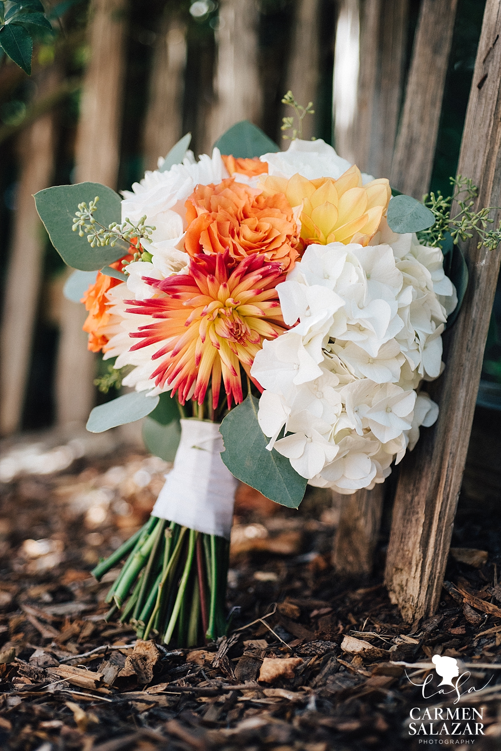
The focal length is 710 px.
Find the depth of the white ribbon wrap. I need it in centimetres. No need to be exact. Number only.
56

How far does the seeded eucalyptus sprig seen at column 110, row 231 lie from the point of view of this shot (centimetres)? No need to be exact. Number only.
51

Could you estimate how far the wood chip seen at column 77, row 676 is from the camera (centimetres)? No need to be exact. Number only.
51

Does the surface at column 318, row 259 or the surface at column 441, row 450 sit farther from the camera?
surface at column 441, row 450

the bridal bouquet seen at column 249, row 343 further from lens than the surface at column 500, row 469
No.

In this picture, how far from the camera is the surface at column 270, row 451 (centimetres)? No need to be exact. Number only.
50

Work out how far the white hydrangea seen at column 356, row 358 is from the camera's viewpoint. I need it in centimetres. No need to be exact. Number only.
47

Q: distance between the bridal bouquet seen at column 249, row 343 and the surface at column 318, row 259 (centimetres)? No need to be exact. Number only.
7

